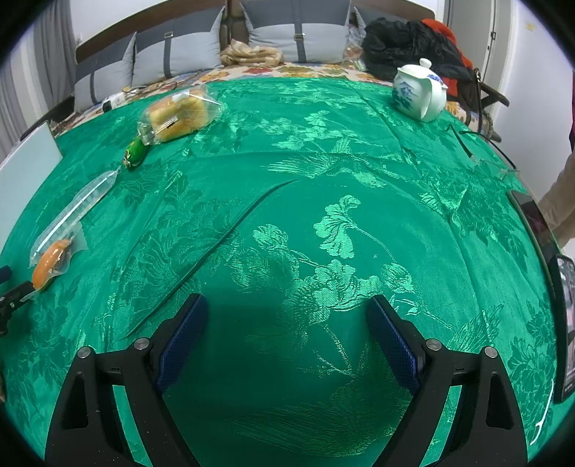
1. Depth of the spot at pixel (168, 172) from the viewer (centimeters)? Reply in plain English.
The range from the camera to the spot at pixel (168, 172) is 19.3 centimeters.
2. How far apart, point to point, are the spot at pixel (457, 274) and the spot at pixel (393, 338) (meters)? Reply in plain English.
The spot at pixel (457, 274) and the spot at pixel (393, 338) are 0.089 meters apart.
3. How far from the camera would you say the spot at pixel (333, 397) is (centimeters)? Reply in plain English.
From the lens, the spot at pixel (333, 397) is about 8.7 centimeters away.
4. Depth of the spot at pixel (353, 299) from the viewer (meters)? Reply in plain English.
The spot at pixel (353, 299) sits 0.119 meters from the camera.
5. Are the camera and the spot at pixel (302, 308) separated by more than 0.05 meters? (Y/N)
Y
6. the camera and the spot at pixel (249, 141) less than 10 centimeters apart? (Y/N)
N
